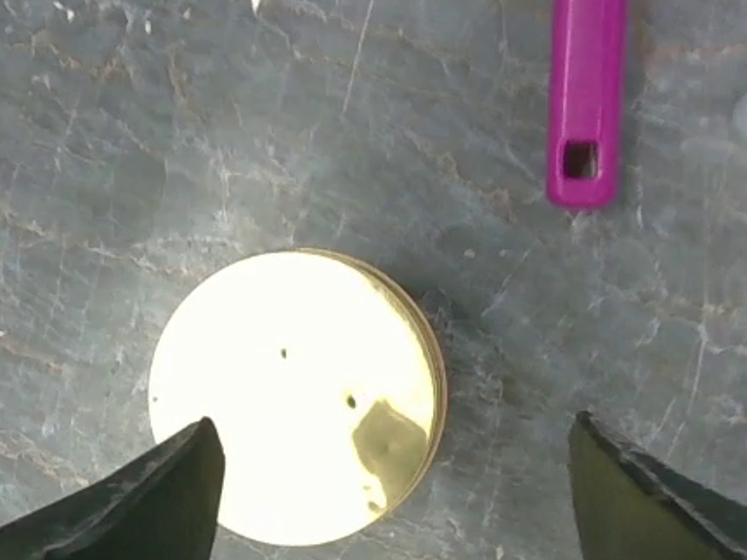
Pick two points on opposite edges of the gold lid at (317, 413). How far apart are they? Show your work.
Actual size ≈ 8.3 cm
Opposite edges: (214, 276), (391, 511)
Apparent size = √((391 - 214)² + (511 - 276)²) = 294 px
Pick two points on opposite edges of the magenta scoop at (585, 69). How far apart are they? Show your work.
Actual size ≈ 2.1 cm
Opposite edges: (552, 68), (621, 71)
Apparent size = √((621 - 552)² + (71 - 68)²) = 69 px
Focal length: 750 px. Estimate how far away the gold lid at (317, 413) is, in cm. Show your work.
Depth = focal length × actual size / apparent size = 750 × 8.3 / 294 = 21.2 cm
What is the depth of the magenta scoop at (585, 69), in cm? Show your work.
Depth = focal length × actual size / apparent size = 750 × 2.1 / 69 = 22.8 cm
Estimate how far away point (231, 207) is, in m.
0.279
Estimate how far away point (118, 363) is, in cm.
28.6
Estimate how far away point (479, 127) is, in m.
0.267
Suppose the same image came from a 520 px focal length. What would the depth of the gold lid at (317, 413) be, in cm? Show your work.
Depth = focal length × actual size / apparent size = 520 × 8.3 / 294 = 14.7 cm
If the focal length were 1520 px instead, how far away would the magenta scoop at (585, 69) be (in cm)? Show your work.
Depth = focal length × actual size / apparent size = 1520 × 2.1 / 69 = 46.3 cm
